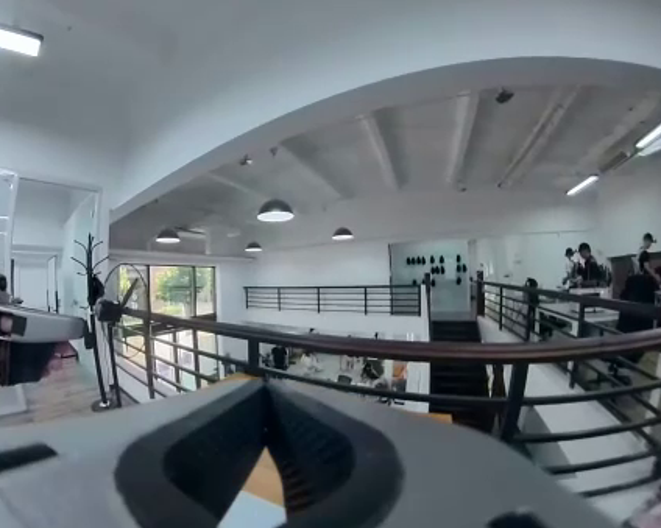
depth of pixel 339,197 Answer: 6.21 metres
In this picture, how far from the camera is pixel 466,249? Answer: 6.68 metres
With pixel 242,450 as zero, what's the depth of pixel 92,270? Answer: 1.44 metres
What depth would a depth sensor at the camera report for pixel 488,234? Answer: 5.66 metres
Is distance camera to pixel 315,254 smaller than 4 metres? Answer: no
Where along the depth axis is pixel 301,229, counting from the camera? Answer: 6.90 metres
